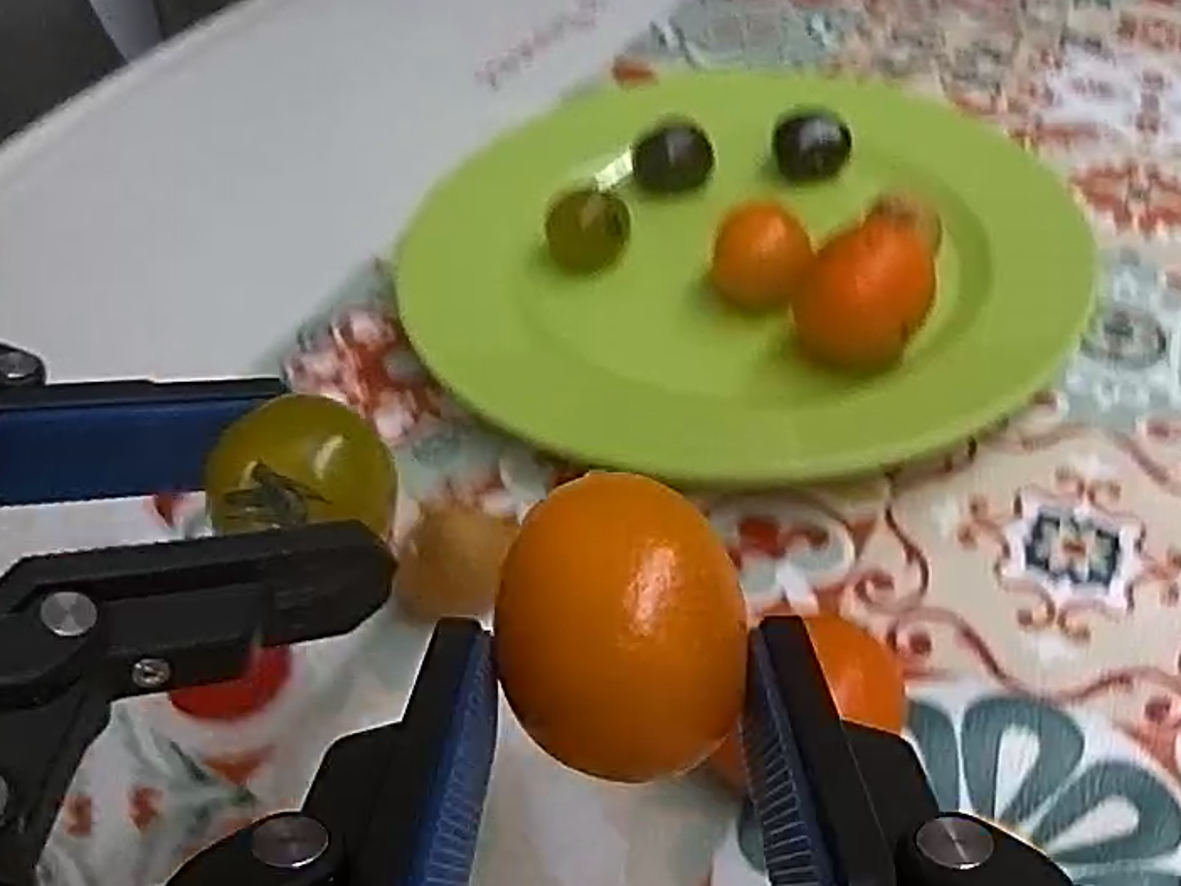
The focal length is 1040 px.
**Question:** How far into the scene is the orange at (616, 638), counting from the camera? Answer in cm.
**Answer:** 10.7

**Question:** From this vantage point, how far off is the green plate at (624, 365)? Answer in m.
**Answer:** 0.301

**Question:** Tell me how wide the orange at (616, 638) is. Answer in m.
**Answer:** 0.028

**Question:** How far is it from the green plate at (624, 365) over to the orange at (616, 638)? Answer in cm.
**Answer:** 19.6

